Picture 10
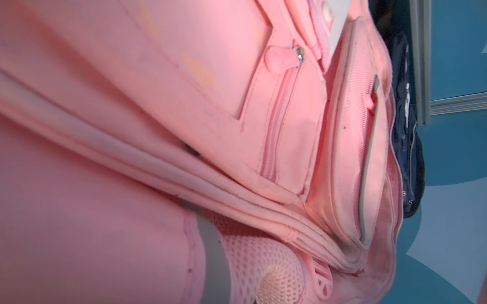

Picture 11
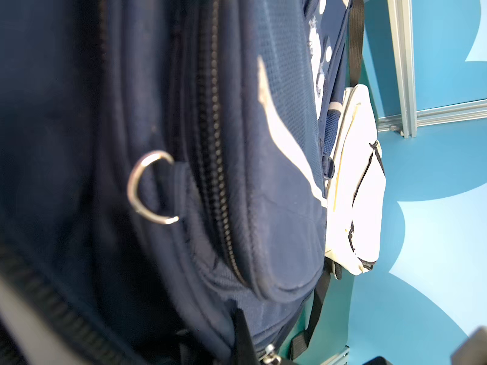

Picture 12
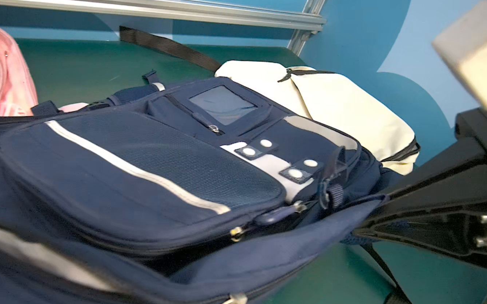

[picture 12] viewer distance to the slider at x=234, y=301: 8 centimeters
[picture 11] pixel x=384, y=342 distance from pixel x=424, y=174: 45 centimeters
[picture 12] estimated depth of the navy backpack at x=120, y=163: 15 centimeters
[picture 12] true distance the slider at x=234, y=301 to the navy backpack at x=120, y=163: 11 centimeters
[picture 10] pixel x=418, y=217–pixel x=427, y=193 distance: 8 centimeters
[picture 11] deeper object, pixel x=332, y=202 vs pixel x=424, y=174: Pixel x=424, y=174
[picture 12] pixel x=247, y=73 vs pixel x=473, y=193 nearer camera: Pixel x=473, y=193
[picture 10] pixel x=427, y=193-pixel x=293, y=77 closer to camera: Pixel x=293, y=77
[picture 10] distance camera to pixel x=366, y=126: 20 centimeters
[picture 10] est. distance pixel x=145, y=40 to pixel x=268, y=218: 10 centimeters
